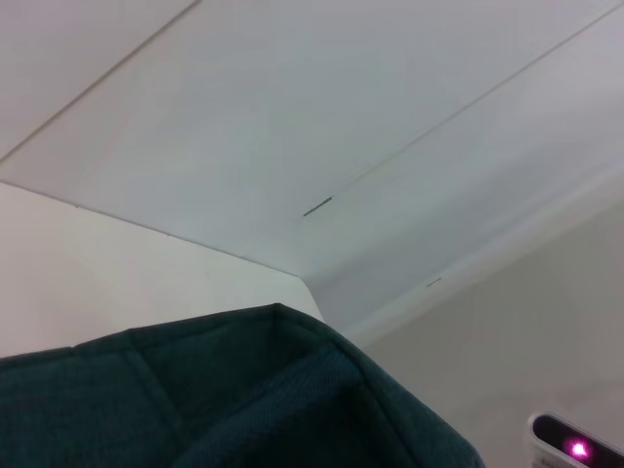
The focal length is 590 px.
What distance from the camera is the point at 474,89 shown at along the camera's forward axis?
622 millimetres

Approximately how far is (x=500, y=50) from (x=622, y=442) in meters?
1.12

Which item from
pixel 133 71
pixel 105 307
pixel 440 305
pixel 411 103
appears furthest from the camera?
pixel 440 305

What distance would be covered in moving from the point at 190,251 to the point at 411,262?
557 mm

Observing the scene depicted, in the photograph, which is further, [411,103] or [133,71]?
[411,103]

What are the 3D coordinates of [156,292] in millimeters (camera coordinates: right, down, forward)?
(-140, 52, 557)

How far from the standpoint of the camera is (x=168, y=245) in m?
0.63

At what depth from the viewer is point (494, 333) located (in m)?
1.45

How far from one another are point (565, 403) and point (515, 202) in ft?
2.02

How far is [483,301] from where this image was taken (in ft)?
4.83

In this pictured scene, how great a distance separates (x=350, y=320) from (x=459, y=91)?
0.78 metres

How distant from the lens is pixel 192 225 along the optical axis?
0.64 metres

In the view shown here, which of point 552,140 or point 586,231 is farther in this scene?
point 586,231

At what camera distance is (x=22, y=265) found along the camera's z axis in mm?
421

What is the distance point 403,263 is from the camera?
3.598 feet

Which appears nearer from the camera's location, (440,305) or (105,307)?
(105,307)

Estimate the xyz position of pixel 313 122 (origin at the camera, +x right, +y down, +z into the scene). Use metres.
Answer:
(0.007, -0.106, 0.552)

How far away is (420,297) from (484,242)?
241mm

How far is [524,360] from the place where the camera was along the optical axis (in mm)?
1429

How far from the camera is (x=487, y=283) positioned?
1473mm

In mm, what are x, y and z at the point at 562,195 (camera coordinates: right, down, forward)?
(484, -77, 1133)

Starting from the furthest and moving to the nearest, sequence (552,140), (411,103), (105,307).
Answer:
1. (552,140)
2. (411,103)
3. (105,307)

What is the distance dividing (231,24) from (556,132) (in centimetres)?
58.2
